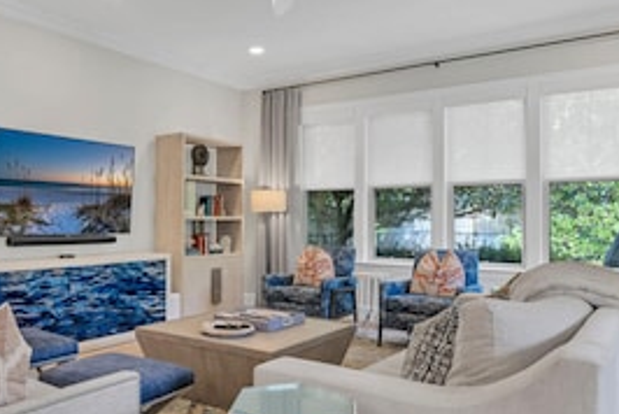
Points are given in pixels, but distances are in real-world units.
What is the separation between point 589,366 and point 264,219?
5.29 m

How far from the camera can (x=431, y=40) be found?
5.43 m

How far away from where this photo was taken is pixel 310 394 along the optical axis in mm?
1514

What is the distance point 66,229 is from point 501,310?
12.5 feet

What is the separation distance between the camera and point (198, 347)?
2.89 meters

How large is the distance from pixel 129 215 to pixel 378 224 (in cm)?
259

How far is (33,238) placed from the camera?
4193 millimetres

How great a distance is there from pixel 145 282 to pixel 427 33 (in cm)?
334

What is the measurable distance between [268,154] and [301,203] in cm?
69

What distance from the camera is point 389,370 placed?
7.64 feet

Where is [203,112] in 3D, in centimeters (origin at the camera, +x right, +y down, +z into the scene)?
(-123, -103, 613)

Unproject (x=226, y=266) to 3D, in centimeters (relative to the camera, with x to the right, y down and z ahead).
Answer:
(-92, 64, 580)

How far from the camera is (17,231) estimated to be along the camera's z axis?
406 centimetres

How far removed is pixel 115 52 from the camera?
503 cm

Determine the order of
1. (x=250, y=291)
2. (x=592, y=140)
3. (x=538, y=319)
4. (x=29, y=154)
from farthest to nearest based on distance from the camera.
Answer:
(x=250, y=291), (x=592, y=140), (x=29, y=154), (x=538, y=319)

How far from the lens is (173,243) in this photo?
5.29m

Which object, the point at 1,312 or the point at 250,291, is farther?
the point at 250,291

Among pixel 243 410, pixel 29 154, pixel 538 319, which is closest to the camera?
pixel 243 410

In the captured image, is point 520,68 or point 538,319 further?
point 520,68

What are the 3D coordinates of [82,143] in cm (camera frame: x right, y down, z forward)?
(-197, -54, 455)

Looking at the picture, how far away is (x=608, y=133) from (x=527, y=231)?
1.01 meters

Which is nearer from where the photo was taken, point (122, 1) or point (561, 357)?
point (561, 357)

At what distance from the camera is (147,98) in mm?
5380
